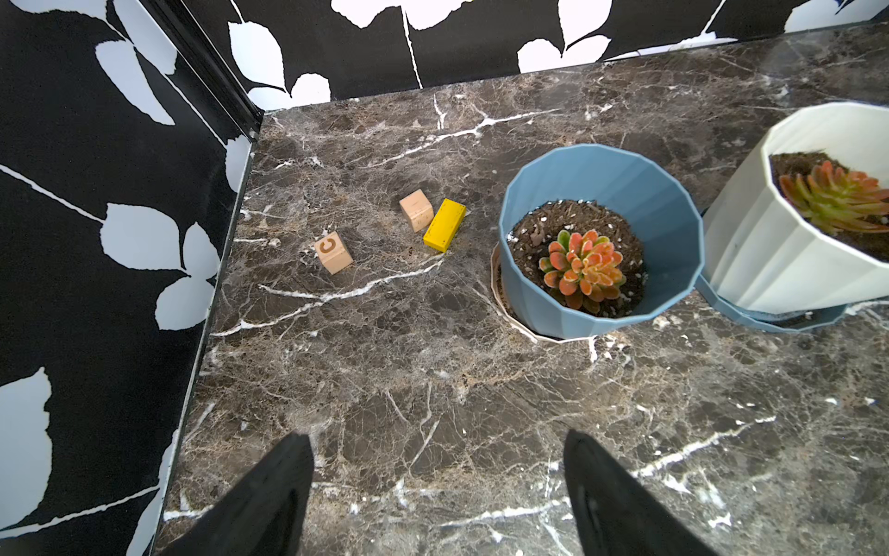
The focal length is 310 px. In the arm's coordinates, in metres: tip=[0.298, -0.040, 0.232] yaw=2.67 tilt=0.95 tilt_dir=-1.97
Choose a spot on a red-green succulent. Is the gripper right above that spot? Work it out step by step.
Red-green succulent: pixel (585, 279)
Going straight down, the gripper lands at: (461, 442)
Error right in the picture ≈ 0.103 m
Error up in the picture ≈ 0.105 m
Picture right, in the arm's axes = (cos(yaw), sin(yaw)) = (cos(2.67), sin(2.67)) = (-0.891, 0.454)
Picture up, in the arm's axes = (-sin(yaw), cos(yaw)) = (-0.454, -0.891)
Move = error right * picture right + error up * picture up = 0.103 * (-0.891, 0.454) + 0.105 * (-0.454, -0.891) = (-0.139, -0.047) m
Goal = tip + move = (0.298, -0.040) + (-0.139, -0.047) = (0.159, -0.087) m
Distance to move = sqrt((-0.139)^2 + (-0.047)^2) = 0.147 m
Lined up (within 0.02 m)? 0.147 >= 0.02, so no
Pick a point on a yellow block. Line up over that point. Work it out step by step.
Yellow block: pixel (446, 223)
Going straight down, the gripper lands at: (461, 442)
Error right in the picture ≈ -0.008 m
Error up in the picture ≈ 0.216 m
Picture right, in the arm's axes = (cos(yaw), sin(yaw)) = (cos(2.67), sin(2.67)) = (-0.891, 0.454)
Picture up, in the arm's axes = (-sin(yaw), cos(yaw)) = (-0.454, -0.891)
Move = error right * picture right + error up * picture up = -0.008 * (-0.891, 0.454) + 0.216 * (-0.454, -0.891) = (-0.091, -0.196) m
Goal = tip + move = (0.298, -0.040) + (-0.091, -0.196) = (0.207, -0.236) m
Distance to move = sqrt((-0.091)^2 + (-0.196)^2) = 0.216 m
Lined up before moving (within 0.02 m)? 0.216 >= 0.02, so no
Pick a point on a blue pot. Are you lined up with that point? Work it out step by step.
Blue pot: pixel (591, 172)
Going straight down, the gripper lands at: (461, 442)
Error right in the picture ≈ 0.123 m
Error up in the picture ≈ 0.193 m
Picture right, in the arm's axes = (cos(yaw), sin(yaw)) = (cos(2.67), sin(2.67)) = (-0.891, 0.454)
Picture up, in the arm's axes = (-sin(yaw), cos(yaw)) = (-0.454, -0.891)
Move = error right * picture right + error up * picture up = 0.123 * (-0.891, 0.454) + 0.193 * (-0.454, -0.891) = (-0.197, -0.116) m
Goal = tip + move = (0.298, -0.040) + (-0.197, -0.116) = (0.101, -0.156) m
Distance to move = sqrt((-0.197)^2 + (-0.116)^2) = 0.229 m
Lined up (within 0.02 m)? 0.229 >= 0.02, so no
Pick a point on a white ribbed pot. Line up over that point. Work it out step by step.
White ribbed pot: pixel (776, 267)
Going straight down, the gripper lands at: (461, 442)
Error right in the picture ≈ 0.246 m
Error up in the picture ≈ 0.110 m
Picture right, in the arm's axes = (cos(yaw), sin(yaw)) = (cos(2.67), sin(2.67)) = (-0.891, 0.454)
Picture up, in the arm's axes = (-sin(yaw), cos(yaw)) = (-0.454, -0.891)
Move = error right * picture right + error up * picture up = 0.246 * (-0.891, 0.454) + 0.110 * (-0.454, -0.891) = (-0.269, 0.014) m
Goal = tip + move = (0.298, -0.040) + (-0.269, 0.014) = (0.029, -0.026) m
Distance to move = sqrt((-0.269)^2 + 0.014^2) = 0.269 m
Lined up before moving (within 0.02 m)? 0.269 >= 0.02, so no
